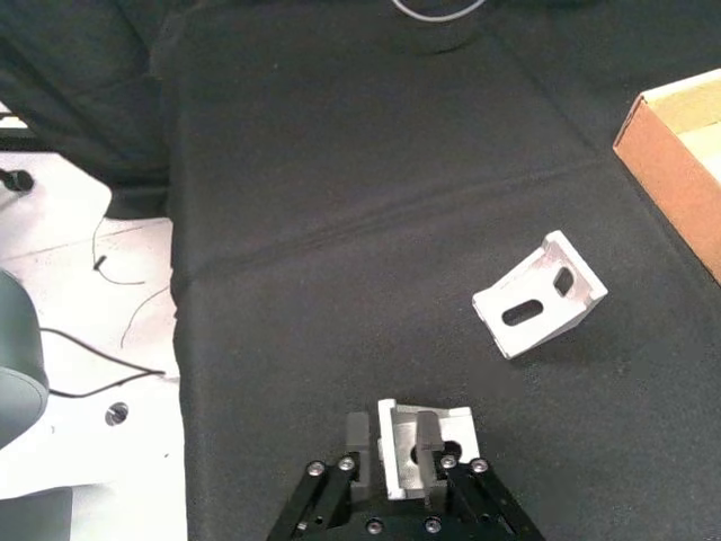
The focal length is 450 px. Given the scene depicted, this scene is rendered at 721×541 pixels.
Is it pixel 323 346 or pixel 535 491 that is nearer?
pixel 535 491

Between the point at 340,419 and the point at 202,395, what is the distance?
7.1 centimetres

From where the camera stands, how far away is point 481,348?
0.217 meters

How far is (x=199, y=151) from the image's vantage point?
0.299 m

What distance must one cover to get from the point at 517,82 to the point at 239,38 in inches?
8.59

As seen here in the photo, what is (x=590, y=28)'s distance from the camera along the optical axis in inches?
12.62

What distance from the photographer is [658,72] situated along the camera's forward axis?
294 mm

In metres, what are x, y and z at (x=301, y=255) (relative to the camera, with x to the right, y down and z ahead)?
(-0.033, -0.009, 0.252)

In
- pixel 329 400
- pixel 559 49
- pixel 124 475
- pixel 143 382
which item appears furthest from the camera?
pixel 143 382

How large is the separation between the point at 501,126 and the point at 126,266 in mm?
1119

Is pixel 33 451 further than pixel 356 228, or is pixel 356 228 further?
pixel 33 451

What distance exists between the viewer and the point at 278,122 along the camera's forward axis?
0.304 m

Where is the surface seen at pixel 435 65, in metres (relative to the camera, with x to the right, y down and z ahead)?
(0.054, -0.147, 0.317)

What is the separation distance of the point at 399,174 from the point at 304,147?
6.7 cm

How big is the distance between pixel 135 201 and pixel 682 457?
1.301m

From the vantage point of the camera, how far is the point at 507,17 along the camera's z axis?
0.335 meters

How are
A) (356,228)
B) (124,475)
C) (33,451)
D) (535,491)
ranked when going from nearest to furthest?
1. (535,491)
2. (356,228)
3. (124,475)
4. (33,451)

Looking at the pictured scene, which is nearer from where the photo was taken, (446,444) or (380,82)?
(446,444)

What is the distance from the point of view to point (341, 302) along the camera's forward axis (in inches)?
9.29

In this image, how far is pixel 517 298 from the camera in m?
0.218

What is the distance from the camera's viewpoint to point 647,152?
0.787 ft

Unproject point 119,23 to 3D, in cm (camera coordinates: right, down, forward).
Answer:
(-44.4, -46.0, 81.4)

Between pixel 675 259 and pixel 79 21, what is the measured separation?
979 millimetres
